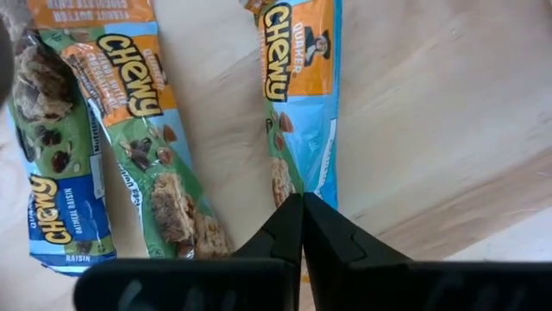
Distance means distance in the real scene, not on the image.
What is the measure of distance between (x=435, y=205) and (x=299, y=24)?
4.05 inches

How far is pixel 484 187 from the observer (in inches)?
5.09

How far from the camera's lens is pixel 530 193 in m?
0.129

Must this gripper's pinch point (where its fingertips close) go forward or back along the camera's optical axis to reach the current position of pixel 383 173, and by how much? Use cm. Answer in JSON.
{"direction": "forward", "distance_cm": 2.0}

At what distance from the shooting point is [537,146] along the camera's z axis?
124 mm

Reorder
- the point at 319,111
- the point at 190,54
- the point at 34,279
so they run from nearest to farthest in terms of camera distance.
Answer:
the point at 319,111
the point at 190,54
the point at 34,279

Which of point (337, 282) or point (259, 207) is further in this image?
point (259, 207)

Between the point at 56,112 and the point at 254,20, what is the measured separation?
0.087m

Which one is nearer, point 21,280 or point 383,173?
point 383,173

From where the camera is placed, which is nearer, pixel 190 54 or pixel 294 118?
pixel 294 118

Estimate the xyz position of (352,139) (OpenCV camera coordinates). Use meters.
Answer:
(0.034, -0.009, 0.127)

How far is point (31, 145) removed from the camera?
4.29 inches

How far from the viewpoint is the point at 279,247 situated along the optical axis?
64 millimetres

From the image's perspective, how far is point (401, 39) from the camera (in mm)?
117

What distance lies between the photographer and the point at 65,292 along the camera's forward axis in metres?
0.151

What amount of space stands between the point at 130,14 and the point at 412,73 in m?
0.119

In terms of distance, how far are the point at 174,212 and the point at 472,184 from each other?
0.439 ft

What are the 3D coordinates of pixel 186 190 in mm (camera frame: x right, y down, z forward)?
(-37, 13, 113)

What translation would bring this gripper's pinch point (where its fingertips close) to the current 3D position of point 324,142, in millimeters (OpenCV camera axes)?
(7, -25, -8)

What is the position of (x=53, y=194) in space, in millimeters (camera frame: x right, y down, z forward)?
(-93, 15, 115)

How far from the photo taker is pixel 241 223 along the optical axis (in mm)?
138

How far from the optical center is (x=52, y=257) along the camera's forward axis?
0.423 ft

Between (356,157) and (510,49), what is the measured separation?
0.077 metres

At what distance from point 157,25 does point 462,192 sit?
15.6 centimetres

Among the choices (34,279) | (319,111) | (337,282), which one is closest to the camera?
(337,282)

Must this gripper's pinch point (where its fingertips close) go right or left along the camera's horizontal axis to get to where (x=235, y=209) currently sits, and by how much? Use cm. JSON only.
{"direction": "left", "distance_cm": 3.1}

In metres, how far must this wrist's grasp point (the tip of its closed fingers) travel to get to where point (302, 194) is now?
0.009
